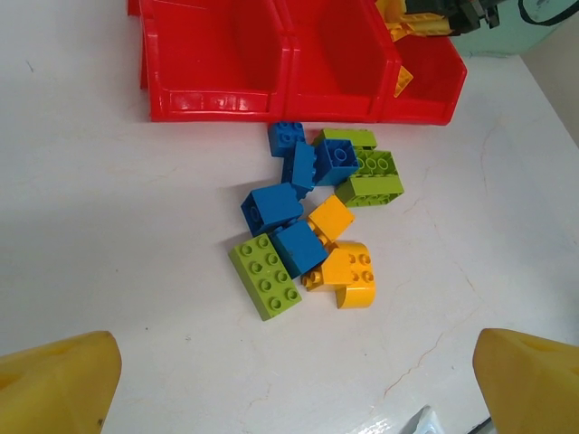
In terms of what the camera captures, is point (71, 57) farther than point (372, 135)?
No

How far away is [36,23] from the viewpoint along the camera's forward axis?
30.9 centimetres

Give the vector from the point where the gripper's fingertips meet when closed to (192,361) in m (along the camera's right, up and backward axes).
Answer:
(-0.072, -0.070, -0.163)

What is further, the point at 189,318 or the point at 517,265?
the point at 517,265

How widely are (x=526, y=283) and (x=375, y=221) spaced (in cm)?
22.5

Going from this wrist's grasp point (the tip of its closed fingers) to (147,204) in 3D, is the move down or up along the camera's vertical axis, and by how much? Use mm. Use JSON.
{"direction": "up", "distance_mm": 44}

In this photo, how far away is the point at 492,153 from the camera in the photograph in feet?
1.71

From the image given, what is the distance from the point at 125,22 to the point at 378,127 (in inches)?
11.71

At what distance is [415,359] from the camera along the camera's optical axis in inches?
13.08

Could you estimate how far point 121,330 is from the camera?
24.6 cm

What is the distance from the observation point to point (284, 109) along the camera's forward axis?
338 mm

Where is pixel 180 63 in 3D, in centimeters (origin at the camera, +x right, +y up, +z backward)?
(-10.9, 15.2, -35.1)

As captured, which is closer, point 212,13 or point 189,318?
point 189,318

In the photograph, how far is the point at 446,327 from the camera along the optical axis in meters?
0.36

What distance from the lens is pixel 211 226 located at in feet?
0.99

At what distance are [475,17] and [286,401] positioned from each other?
0.40 metres

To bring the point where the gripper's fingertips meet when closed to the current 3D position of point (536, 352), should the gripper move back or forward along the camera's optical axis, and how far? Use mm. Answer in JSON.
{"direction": "back", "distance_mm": 19}

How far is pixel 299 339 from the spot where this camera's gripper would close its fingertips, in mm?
212

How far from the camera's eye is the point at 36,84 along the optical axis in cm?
28.8

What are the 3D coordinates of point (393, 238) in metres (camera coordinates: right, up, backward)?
(0.111, -0.023, -0.379)

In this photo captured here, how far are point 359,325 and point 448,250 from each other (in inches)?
6.15

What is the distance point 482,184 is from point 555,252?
0.463 feet

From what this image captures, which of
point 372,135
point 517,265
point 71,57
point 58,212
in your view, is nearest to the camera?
point 58,212

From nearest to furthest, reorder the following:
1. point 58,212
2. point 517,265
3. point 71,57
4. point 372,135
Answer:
point 58,212, point 71,57, point 372,135, point 517,265

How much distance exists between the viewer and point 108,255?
0.857 ft

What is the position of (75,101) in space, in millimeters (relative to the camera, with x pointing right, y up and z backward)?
(-180, 96, -296)

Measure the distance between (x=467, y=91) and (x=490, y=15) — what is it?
21.0cm
